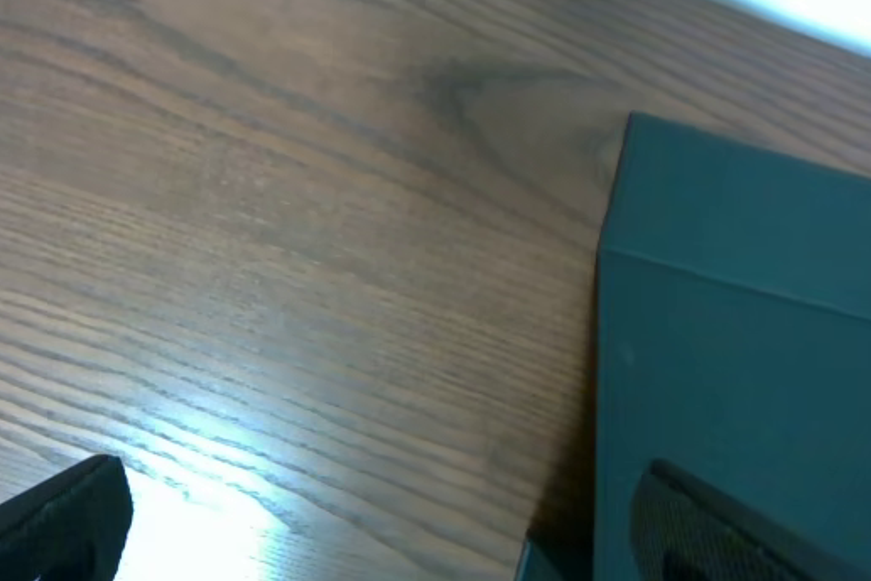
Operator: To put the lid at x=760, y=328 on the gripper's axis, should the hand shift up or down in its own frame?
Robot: down
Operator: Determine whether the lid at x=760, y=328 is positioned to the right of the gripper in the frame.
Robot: yes
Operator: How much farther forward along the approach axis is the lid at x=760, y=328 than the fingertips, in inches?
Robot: 7.5
